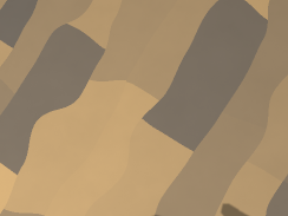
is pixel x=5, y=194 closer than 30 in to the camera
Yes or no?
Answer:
Yes.
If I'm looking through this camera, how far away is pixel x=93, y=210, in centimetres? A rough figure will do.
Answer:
The z-distance from the camera to pixel x=93, y=210 is 39 cm.
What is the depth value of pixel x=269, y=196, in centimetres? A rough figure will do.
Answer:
Seen from the camera, pixel x=269, y=196 lies at a depth of 38 cm.
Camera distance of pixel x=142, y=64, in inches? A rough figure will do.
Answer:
The z-distance from the camera to pixel x=142, y=64 is 17 in.
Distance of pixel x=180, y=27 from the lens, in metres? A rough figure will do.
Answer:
The distance from the camera to pixel x=180, y=27 is 0.46 m.
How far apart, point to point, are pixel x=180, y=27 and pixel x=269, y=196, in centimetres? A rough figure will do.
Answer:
Pixel x=180, y=27 and pixel x=269, y=196 are 22 cm apart.
